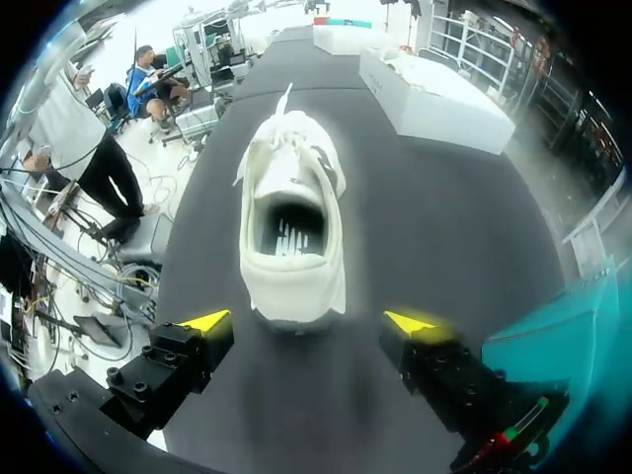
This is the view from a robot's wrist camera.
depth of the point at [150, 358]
I'd estimate 5.3 centimeters.
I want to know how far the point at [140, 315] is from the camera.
Approximately 68.5 centimeters.
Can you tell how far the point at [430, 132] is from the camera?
Maybe 30.4 centimeters.
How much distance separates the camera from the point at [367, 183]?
The point at [367, 183] sits about 26.7 centimeters away.
